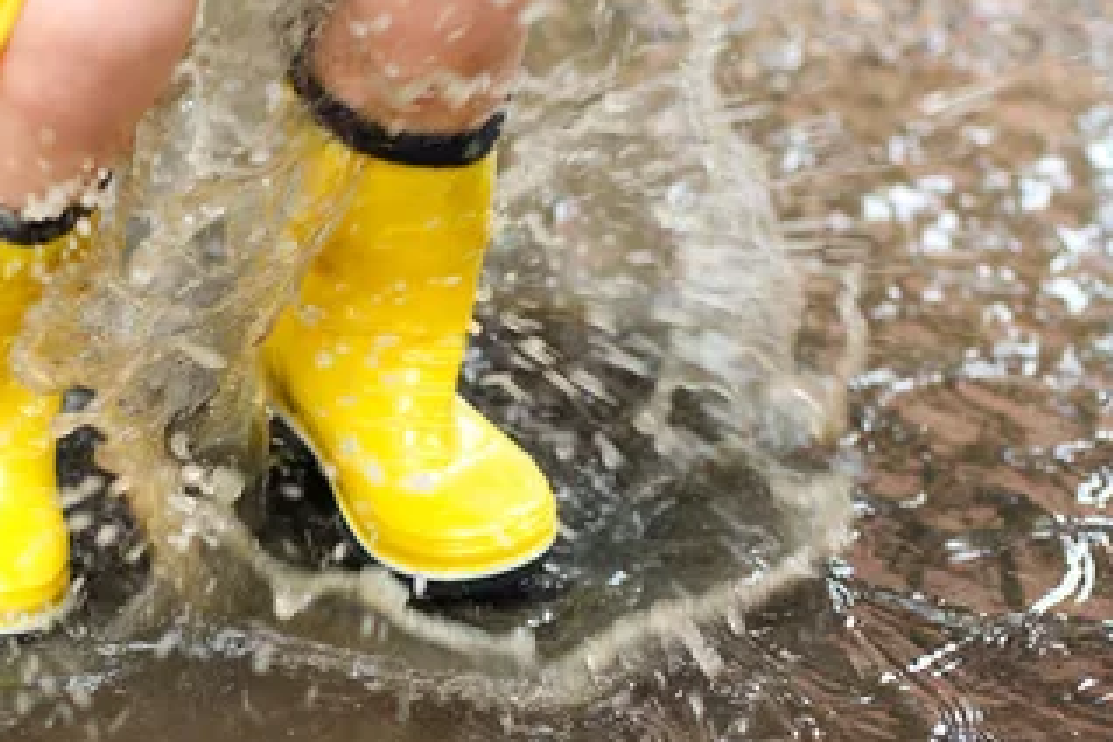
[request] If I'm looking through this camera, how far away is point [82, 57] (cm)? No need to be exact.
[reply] Approx. 103cm.
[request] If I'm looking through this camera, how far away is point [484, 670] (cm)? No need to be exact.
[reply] Approx. 115cm.
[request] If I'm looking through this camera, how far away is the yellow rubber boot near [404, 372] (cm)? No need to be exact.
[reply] Approx. 122cm.
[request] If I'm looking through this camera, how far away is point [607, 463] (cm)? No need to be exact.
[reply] Approx. 130cm.
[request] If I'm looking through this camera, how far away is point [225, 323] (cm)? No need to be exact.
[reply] Approx. 122cm.
